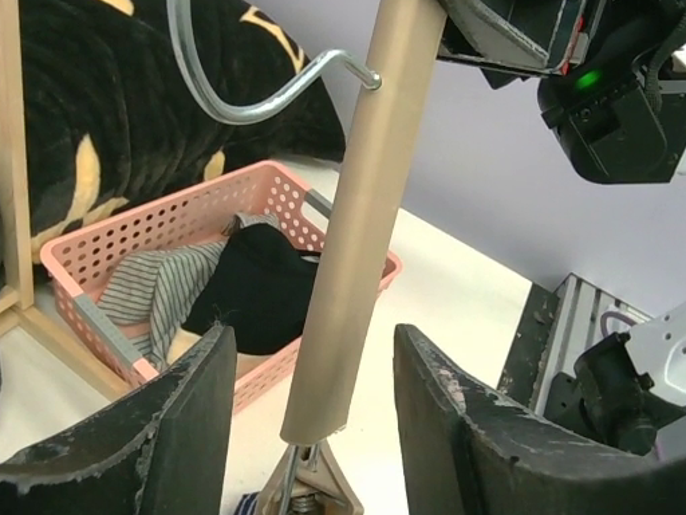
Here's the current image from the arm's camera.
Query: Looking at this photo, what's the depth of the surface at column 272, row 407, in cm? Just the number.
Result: 53.7
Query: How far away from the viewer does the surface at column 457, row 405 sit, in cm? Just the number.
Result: 9.1
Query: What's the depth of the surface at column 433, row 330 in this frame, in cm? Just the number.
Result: 67.9
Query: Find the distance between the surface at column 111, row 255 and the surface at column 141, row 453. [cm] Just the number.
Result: 52.1
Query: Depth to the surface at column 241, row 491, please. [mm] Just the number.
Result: 471
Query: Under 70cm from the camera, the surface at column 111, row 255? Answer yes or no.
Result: yes
